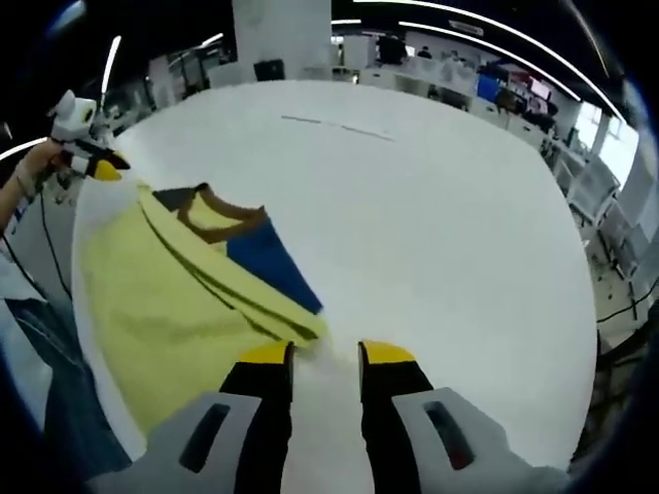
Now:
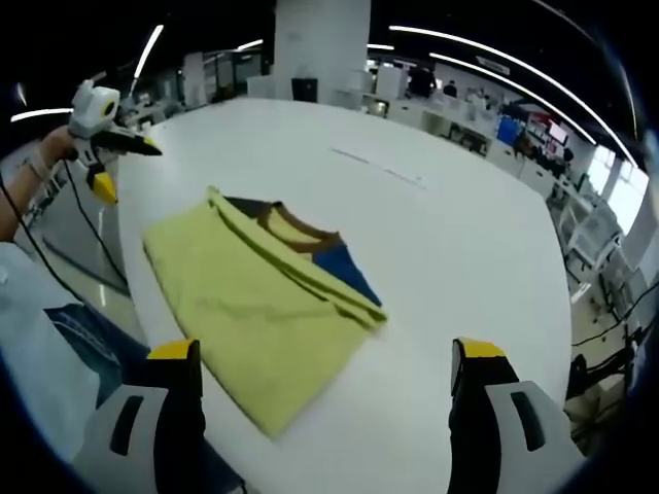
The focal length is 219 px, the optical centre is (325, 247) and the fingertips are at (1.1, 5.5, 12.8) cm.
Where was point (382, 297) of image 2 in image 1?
[321, 295]
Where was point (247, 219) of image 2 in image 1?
[167, 213]
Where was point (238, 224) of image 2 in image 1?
[154, 222]
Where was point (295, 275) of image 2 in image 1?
[201, 276]
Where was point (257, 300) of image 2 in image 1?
[165, 311]
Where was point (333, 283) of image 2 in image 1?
[239, 285]
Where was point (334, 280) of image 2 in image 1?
[244, 277]
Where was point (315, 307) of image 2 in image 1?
[222, 319]
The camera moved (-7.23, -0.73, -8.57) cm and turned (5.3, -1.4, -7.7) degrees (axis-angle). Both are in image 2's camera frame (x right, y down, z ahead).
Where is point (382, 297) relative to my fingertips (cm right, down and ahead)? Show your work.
Match in image 1: (321, 295)
Lens distortion: small
Without the rotation = (321, 295) rotated by (-5.3, 1.4, 7.7) degrees = (318, 316)
Disparity in x = 318 - 382 = -64 px
Pixels from centre = 318 - 325 = -7 px
Depth = (focal length * move right - pixels from centre * move ahead) / disparity = (219 * (-7.23) - (-7) * (-8.57)) / (-64) = (-1583.37 - 59.99) / (-64) = -1643.36 / (-64) = 25.7 cm
Right of the camera: about 6.9 cm
Down from the camera: about 6.2 cm
Offset = (right, down, depth) - fingertips = (6.9, 6.2, 25.7) - (1.1, 5.5, 12.8) = (5.8, 0.7, 12.9) cm
Between the fingers? no
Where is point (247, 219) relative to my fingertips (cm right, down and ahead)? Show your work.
Match in image 1: (167, 213)
Lens distortion: too large to triangulate
Depth by eye: about 31.5 cm
Right of the camera: about -11.9 cm
Down from the camera: about -4.2 cm
Offset = (right, down, depth) - fingertips = (-11.9, -4.2, 31.5) - (1.1, 5.5, 12.8) = (-13.0, -9.7, 18.7) cm
Between the fingers? no
